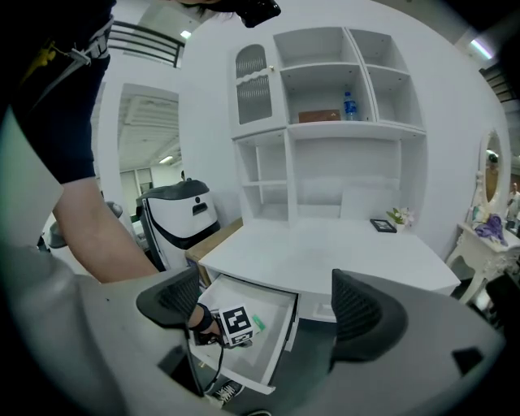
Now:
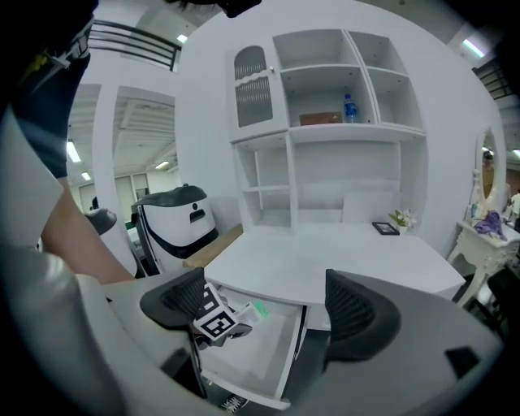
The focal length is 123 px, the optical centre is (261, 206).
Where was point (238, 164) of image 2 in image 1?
[239, 160]
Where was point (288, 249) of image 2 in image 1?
[284, 241]
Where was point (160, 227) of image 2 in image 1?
[164, 220]
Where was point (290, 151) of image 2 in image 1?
[288, 148]
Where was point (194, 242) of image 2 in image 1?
[196, 234]
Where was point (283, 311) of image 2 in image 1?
[278, 301]
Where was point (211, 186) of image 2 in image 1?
[214, 181]
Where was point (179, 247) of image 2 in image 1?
[182, 238]
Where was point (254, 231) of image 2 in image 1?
[254, 223]
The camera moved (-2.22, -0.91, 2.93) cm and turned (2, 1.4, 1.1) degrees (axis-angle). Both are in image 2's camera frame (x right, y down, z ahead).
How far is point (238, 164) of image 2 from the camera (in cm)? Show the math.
In image 1: (239, 160)
Lens distortion: small
Corrected for the turn = (239, 160) rotated by (-2, -1.4, -1.1) degrees = (235, 165)
Shift in x = 235 - 238 = -3 px, too small to triangulate
Depth ≈ 65.7 cm
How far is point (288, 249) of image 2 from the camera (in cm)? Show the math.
In image 1: (284, 241)
Lens distortion: small
Corrected for the turn = (284, 241) rotated by (-2, -1.4, -1.1) degrees = (282, 245)
Shift in x = 282 - 288 = -6 px, too small to triangulate
Depth ≈ 54.7 cm
